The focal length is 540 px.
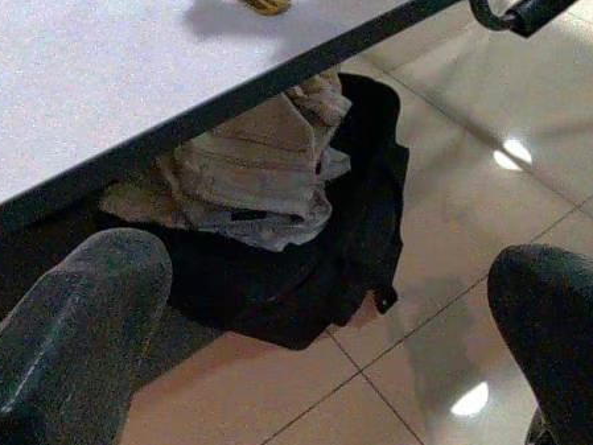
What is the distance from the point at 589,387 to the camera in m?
0.075

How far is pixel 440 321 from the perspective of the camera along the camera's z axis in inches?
35.63

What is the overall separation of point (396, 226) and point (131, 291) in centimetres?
87.2

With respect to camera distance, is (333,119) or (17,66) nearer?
(17,66)

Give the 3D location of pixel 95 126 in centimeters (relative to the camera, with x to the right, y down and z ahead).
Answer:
(-8.0, -3.8, 21.0)

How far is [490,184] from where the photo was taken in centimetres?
106.9

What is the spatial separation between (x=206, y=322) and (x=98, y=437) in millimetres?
849

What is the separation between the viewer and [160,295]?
0.099 m

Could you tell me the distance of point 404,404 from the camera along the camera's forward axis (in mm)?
836

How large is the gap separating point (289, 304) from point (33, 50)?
630 millimetres

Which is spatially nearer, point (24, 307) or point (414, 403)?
point (24, 307)

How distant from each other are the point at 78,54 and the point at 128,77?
32 millimetres

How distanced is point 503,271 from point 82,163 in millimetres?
157

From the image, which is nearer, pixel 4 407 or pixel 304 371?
pixel 4 407

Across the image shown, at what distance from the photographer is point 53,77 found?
9.01 inches

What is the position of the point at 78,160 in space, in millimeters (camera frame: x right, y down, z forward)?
(-82, -23, 198)

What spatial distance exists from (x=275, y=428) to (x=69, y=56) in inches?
27.68

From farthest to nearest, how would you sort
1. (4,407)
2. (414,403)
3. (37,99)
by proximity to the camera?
(414,403) > (37,99) > (4,407)

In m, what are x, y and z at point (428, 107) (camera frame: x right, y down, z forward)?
(0.297, -0.258, 1.205)

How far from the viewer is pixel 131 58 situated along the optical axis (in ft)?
0.770

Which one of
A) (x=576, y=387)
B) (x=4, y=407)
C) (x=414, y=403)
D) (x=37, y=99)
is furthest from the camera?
(x=414, y=403)

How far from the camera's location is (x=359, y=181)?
2.895 feet

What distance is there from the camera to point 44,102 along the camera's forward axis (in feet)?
0.720
